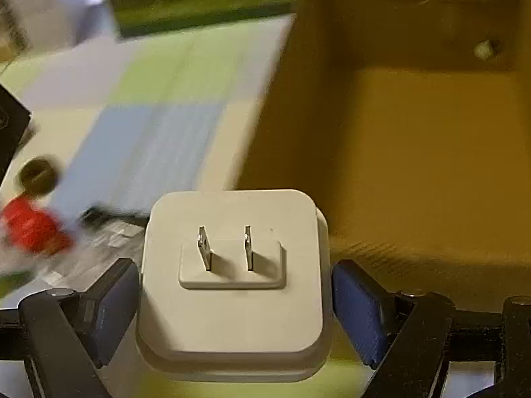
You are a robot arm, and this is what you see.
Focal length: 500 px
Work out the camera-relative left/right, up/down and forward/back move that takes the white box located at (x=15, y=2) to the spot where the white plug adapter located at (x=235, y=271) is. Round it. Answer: 30 centimeters right / 24 centimeters down / 49 centimeters back
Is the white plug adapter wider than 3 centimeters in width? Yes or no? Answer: Yes
